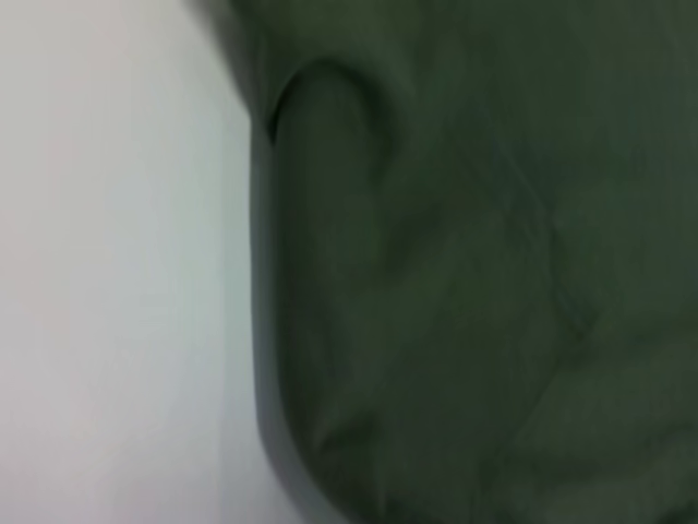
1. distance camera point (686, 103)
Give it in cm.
38.3 cm
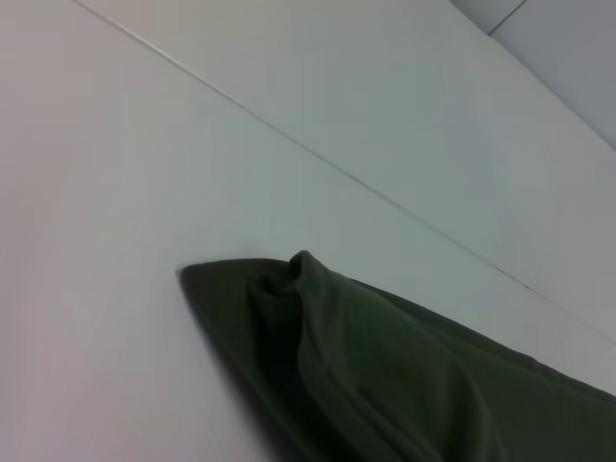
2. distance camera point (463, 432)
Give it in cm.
28.2 cm
